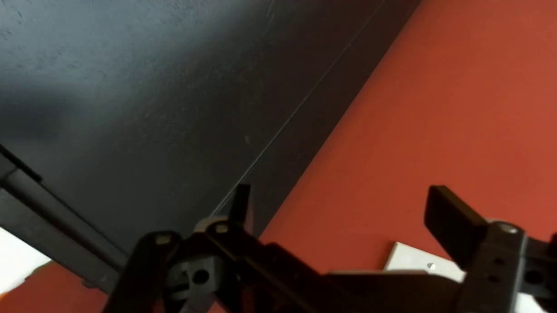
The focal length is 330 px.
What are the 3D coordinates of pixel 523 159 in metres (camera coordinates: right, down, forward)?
(0.261, 0.003, 0.355)

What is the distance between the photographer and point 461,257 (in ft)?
0.432

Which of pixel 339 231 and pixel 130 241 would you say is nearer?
pixel 130 241

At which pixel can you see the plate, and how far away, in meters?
[427, 262], 0.315 meters

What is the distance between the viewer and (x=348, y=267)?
0.342 meters

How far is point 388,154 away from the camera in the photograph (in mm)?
414

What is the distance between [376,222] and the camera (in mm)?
363

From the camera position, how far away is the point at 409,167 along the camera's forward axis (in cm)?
39.3

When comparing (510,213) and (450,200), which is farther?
(510,213)

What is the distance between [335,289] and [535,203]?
0.341m

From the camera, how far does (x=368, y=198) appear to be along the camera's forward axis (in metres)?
0.385

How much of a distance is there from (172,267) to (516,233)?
11.4 centimetres

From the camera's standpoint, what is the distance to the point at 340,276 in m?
0.096

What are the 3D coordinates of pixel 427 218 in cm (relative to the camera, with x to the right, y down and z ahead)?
(7.2, 3.0, 16.2)

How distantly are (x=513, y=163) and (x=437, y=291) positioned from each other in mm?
341

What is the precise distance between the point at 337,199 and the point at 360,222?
0.041 meters

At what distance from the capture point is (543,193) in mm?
327

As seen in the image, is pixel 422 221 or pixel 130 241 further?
pixel 422 221
